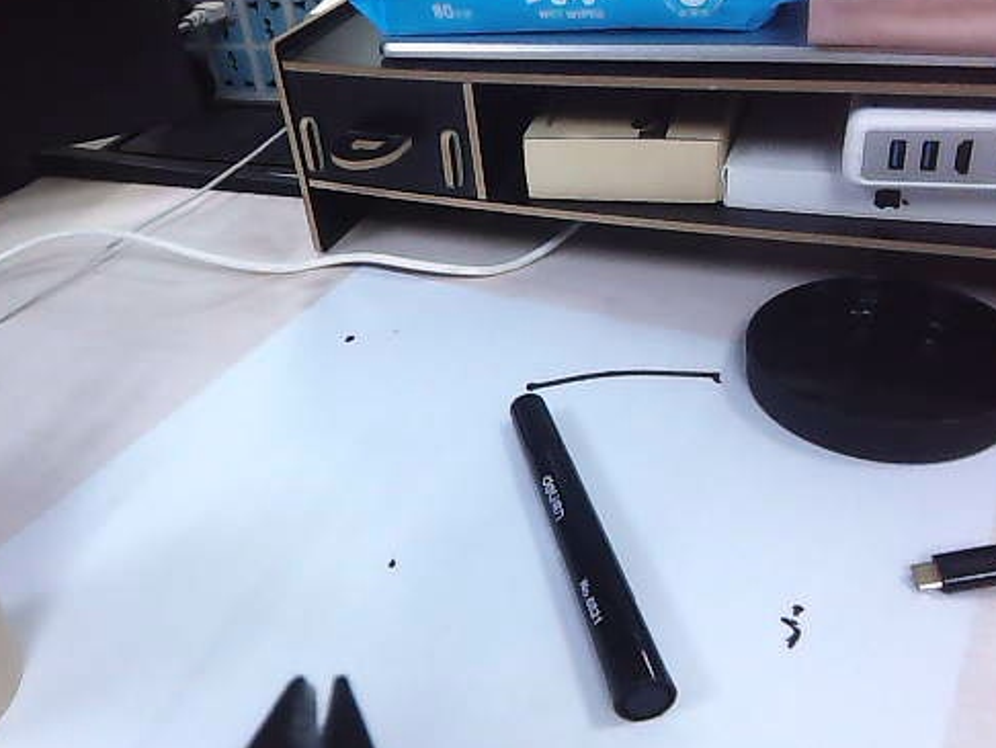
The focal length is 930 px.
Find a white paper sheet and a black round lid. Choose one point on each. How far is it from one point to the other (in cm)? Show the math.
White paper sheet: pixel (212, 570), depth ≈ 33.7 cm
Black round lid: pixel (896, 371), depth ≈ 35.5 cm
Difference across the image ≈ 26.5 cm
Depth difference = 35.5 - 33.7 = 1.8 cm
Total distance = √(difference across the image² + depth difference²) = √(26.5² + 1.8²) = 26.6 cm
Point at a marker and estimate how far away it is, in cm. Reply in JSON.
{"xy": [636, 677], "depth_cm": 26.2}
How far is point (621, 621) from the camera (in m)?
0.276
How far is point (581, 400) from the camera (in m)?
0.386
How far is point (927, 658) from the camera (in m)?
0.268
